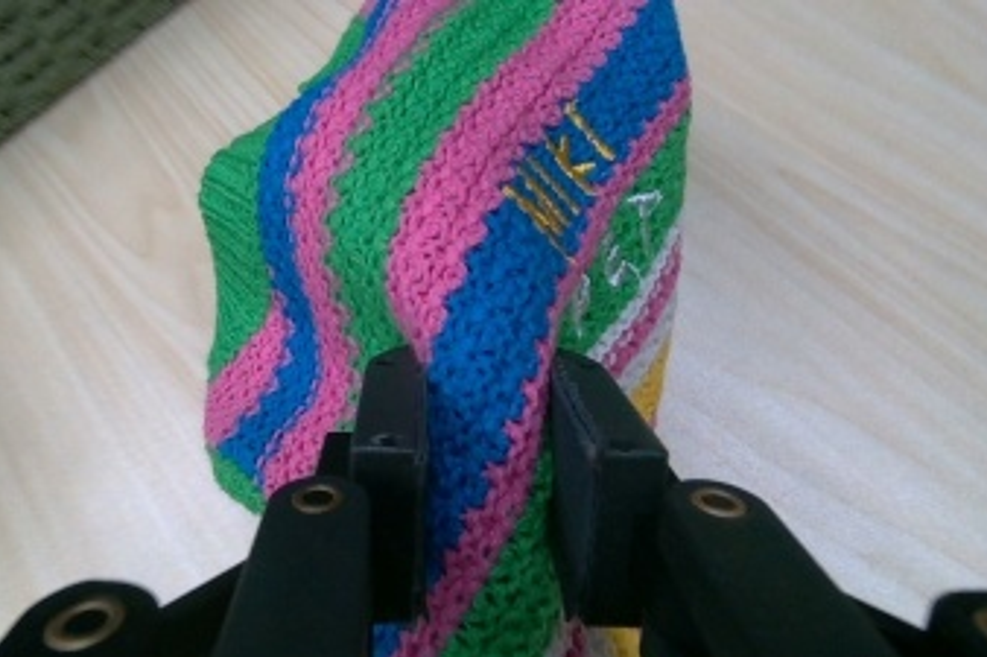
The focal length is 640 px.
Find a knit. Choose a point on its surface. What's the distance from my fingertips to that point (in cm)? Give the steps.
Where the fingertips would meet: at (466, 399), depth: about 11.2 cm
Knit: at (442, 211), depth: about 9.9 cm
Ahead = object depth - fingertip depth = 9.9 - 11.2 = -1.3 cm
Right of the fingertips: about -0.5 cm
Down from the fingertips: about -3.0 cm
Distance = sqrt(ahead^2 + right^2 + down^2) = sqrt((-1.3)^2 + (-0.5)^2 + (-3.0)^2) = 3.3 cm
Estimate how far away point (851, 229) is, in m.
0.198
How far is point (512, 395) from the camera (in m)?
0.090
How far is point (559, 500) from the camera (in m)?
0.086
